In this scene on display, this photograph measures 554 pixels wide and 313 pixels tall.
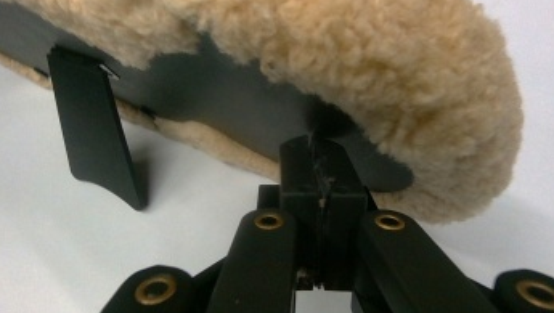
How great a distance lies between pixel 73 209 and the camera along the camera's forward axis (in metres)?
0.18

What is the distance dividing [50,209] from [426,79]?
0.19 meters

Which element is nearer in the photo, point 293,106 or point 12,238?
point 293,106

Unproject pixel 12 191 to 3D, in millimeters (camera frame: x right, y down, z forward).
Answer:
(-143, 19, 186)

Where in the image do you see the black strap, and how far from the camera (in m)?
[98,140], 0.162 m

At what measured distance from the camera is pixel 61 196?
181 mm

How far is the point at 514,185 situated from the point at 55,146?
24.3 cm

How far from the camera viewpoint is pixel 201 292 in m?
0.06

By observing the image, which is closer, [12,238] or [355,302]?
[355,302]

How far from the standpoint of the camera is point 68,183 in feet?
0.61

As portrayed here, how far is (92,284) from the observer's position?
0.508 ft

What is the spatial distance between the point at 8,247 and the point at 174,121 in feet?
0.33

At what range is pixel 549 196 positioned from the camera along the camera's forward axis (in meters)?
0.16

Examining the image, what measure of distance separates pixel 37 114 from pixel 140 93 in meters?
0.10

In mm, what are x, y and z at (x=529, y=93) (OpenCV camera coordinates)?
(137, -34, 189)

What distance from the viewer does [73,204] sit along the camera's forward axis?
0.18 m

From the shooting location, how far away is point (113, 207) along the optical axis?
175 millimetres

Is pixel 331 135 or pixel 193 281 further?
pixel 331 135
